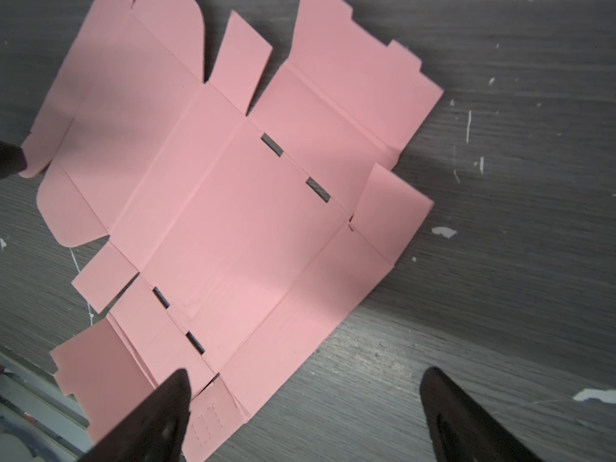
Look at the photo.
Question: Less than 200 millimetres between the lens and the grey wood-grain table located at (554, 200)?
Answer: Yes

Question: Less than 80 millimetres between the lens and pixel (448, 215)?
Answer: No

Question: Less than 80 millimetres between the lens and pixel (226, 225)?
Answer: No

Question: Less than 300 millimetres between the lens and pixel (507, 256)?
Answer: Yes

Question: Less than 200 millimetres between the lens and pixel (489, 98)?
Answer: Yes

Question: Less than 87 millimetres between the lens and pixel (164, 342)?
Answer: No

